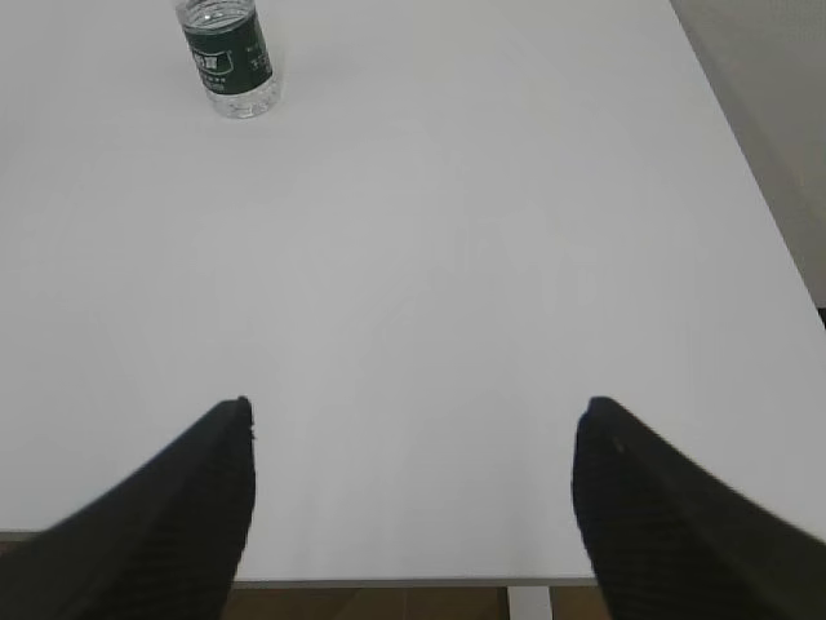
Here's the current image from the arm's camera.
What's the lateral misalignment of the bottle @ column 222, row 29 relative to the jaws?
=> 13.2 centimetres left, approximately.
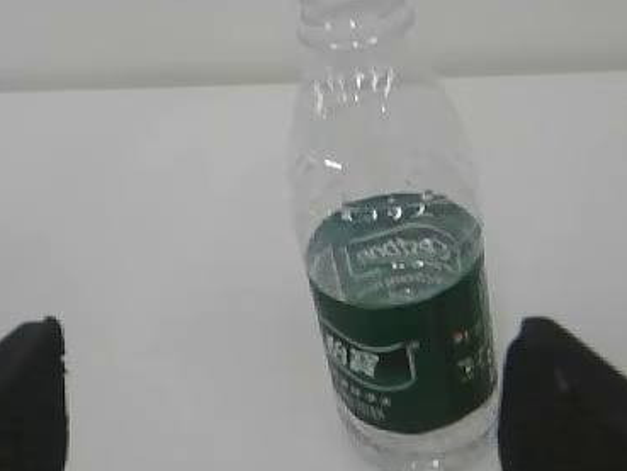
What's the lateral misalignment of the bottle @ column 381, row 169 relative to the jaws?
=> 3.3 centimetres right, approximately.
